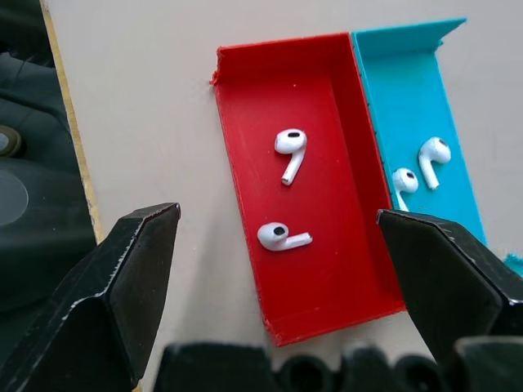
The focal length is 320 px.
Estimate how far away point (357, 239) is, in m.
0.183
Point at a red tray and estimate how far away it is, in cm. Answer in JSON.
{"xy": [333, 283], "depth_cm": 17.7}
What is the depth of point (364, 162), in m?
0.175
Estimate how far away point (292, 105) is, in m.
0.189
